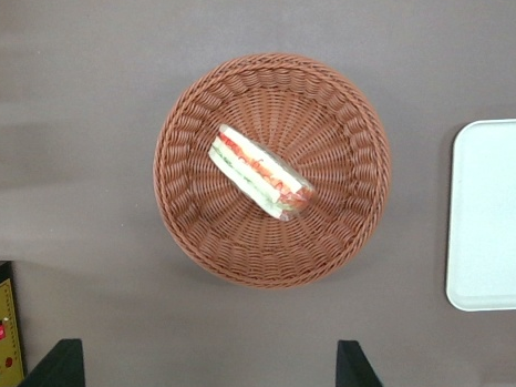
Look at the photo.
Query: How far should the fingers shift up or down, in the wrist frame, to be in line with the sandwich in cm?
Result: up by 4.0 cm
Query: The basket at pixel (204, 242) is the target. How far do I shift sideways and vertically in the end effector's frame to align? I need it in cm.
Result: left by 4.0 cm, then down by 6.0 cm
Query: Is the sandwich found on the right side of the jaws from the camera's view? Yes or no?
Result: yes
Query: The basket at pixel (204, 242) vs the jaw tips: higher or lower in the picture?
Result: higher
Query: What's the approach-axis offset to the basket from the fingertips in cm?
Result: roughly 40.7 cm
